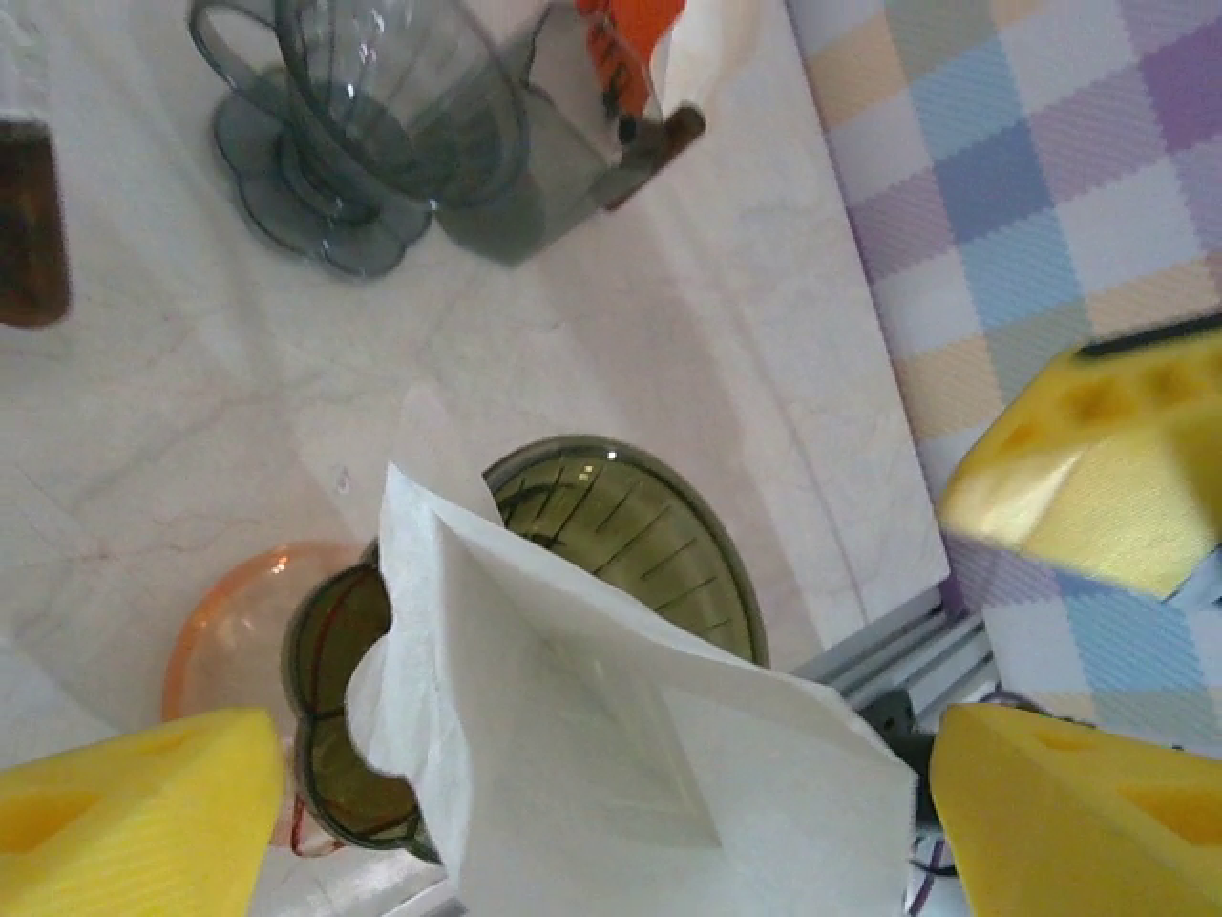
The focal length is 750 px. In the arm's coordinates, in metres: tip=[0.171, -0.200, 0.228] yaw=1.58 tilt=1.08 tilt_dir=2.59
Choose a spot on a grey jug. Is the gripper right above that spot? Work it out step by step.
Grey jug: at (411, 119)
Going straight down, the gripper lands at: (482, 749)
Error right in the picture ≈ 0.046 m, ignoring height (the point only appears left of the landing spot because of the viewpoint)
Error up in the picture ≈ 0.263 m
Picture right, in the arm's axes = (cos(yaw), sin(yaw)) = (cos(1.58), sin(1.58)) = (-0.009, 1.000)
Picture up, in the arm's axes = (-sin(yaw), cos(yaw)) = (-1.000, -0.009)
Move = error right · picture right + error up · picture up = 0.046 · (-0.009, 1.000) + 0.263 · (-1.000, -0.009) = (-0.263, 0.044) m
New position = tip + move = (0.171, -0.200) + (-0.263, 0.044) = (-0.092, -0.156) m
Length of the move = √((-0.263)² + 0.044²) = 0.267 m
Lined up (within 0.02 m)? 0.267 ≥ 0.02, so no
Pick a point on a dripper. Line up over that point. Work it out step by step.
Dripper: at (652, 535)
Going straight down, the gripper lands at: (482, 749)
Error right in the picture ≈ 0.077 m
Error up in the picture ≈ 0.055 m
Picture right, in the arm's axes = (cos(yaw), sin(yaw)) = (cos(1.58), sin(1.58)) = (-0.009, 1.000)
Picture up, in the arm's axes = (-sin(yaw), cos(yaw)) = (-1.000, -0.009)
Move = error right · picture right + error up · picture up = 0.077 · (-0.009, 1.000) + 0.055 · (-1.000, -0.009) = (-0.056, 0.077) m
New position = tip + move = (0.171, -0.200) + (-0.056, 0.077) = (0.115, -0.123) m
Length of the move = √((-0.056)² + 0.077²) = 0.095 m
Lined up before moving (within 0.02 m)? 0.095 ≥ 0.02, so no
